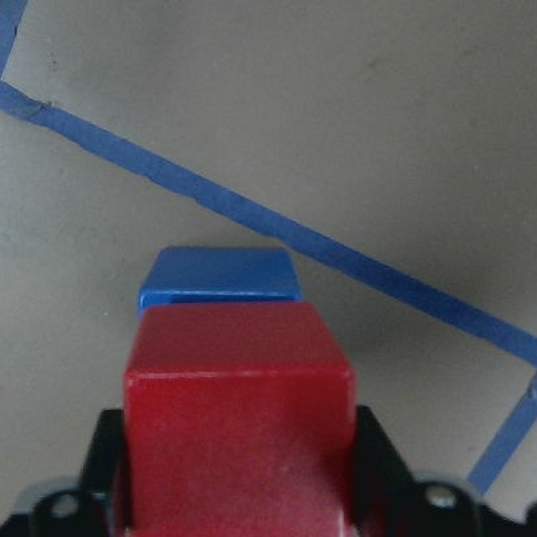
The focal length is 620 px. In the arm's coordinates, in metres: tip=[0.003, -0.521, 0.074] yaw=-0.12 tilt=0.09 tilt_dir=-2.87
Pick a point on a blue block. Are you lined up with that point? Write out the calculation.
Blue block: pixel (187, 275)
Where the gripper would land: (233, 441)
Gap right in the picture ≈ -0.014 m
Gap up in the picture ≈ 0.035 m
Picture right, in the arm's axes = (cos(yaw), sin(yaw)) = (cos(-0.12), sin(-0.12)) = (0.993, -0.120)
Picture up, in the arm's axes = (-sin(yaw), cos(yaw)) = (0.120, 0.993)
Move = gap right · picture right + gap up · picture up = -0.014 · (0.993, -0.120) + 0.035 · (0.120, 0.993) = (-0.010, 0.036) m
Target = tip + move = (0.003, -0.521) + (-0.010, 0.036) = (-0.007, -0.485) m
Length of the move = √((-0.010)² + 0.036²) = 0.037 m
Lined up (within 0.02 m)? 0.037 ≥ 0.02, so no
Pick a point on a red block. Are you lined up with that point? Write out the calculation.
Red block: pixel (240, 390)
Where the gripper would land: (233, 441)
Gap right in the picture ≈ 0.002 m
Gap up in the picture ≈ 0.023 m
Picture right, in the arm's axes = (cos(yaw), sin(yaw)) = (cos(-0.12), sin(-0.12)) = (0.993, -0.120)
Picture up, in the arm's axes = (-sin(yaw), cos(yaw)) = (0.120, 0.993)
Move = gap right · picture right + gap up · picture up = 0.002 · (0.993, -0.120) + 0.023 · (0.120, 0.993) = (0.005, 0.023) m
Target = tip + move = (0.003, -0.521) + (0.005, 0.023) = (0.008, -0.498) m
Length of the move = √(0.005² + 0.023²) = 0.024 m
Lined up (within 0.02 m)? 0.024 ≥ 0.02, so no
